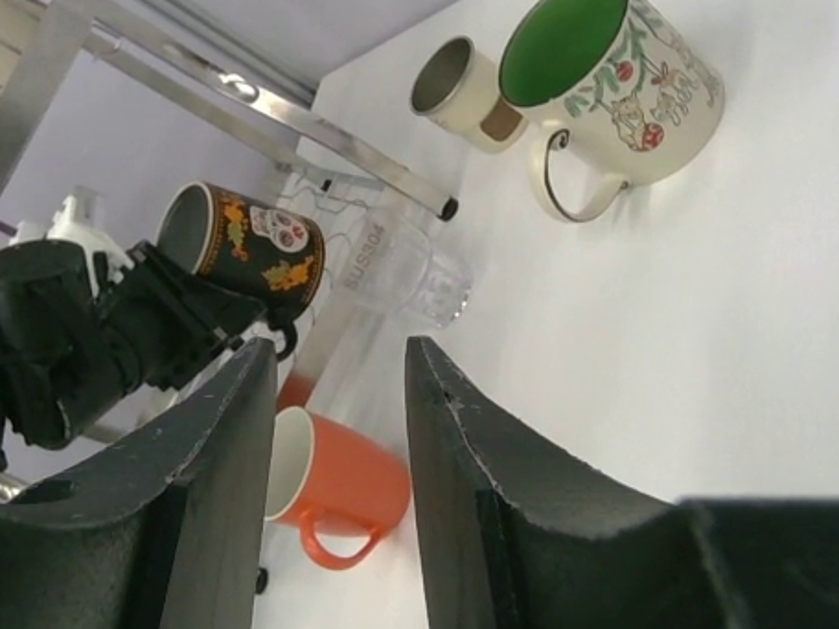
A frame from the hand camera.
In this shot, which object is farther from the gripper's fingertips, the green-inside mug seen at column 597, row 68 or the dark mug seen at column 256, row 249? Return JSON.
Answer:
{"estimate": "dark mug"}
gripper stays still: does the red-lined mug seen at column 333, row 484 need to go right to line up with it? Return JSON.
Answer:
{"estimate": true}
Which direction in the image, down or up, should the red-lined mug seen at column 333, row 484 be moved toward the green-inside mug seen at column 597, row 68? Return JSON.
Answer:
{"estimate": "up"}
